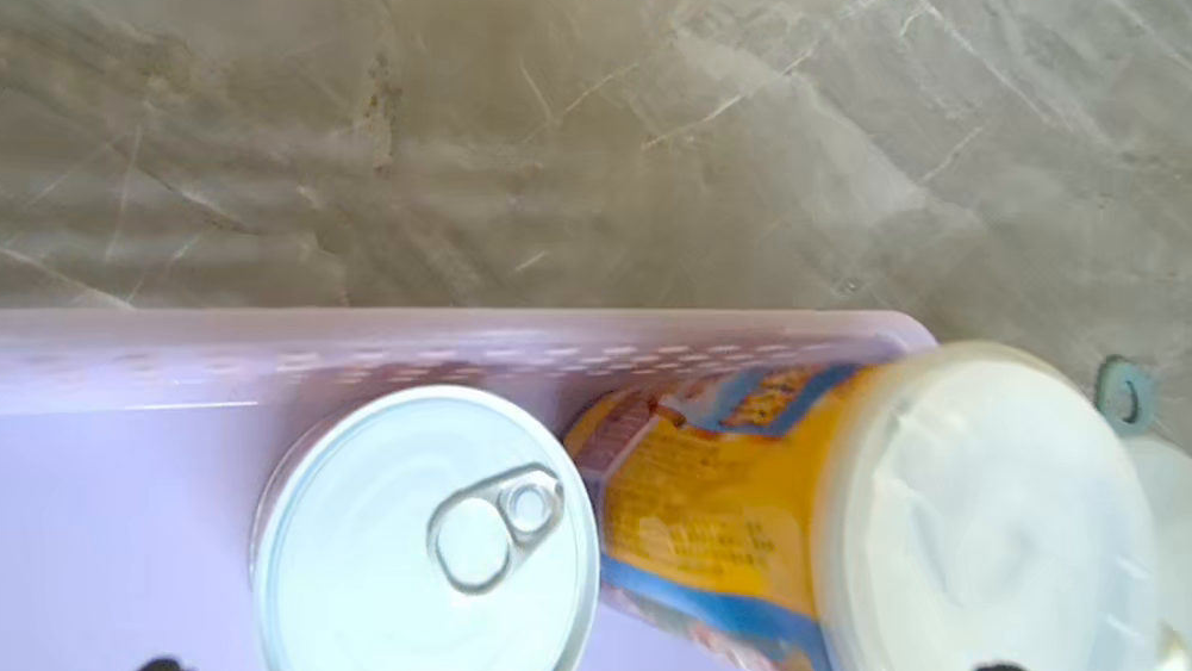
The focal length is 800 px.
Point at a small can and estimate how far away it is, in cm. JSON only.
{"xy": [424, 523], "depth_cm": 17.4}
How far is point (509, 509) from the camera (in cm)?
18.1
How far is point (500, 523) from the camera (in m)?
0.180
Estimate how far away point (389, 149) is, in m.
0.248
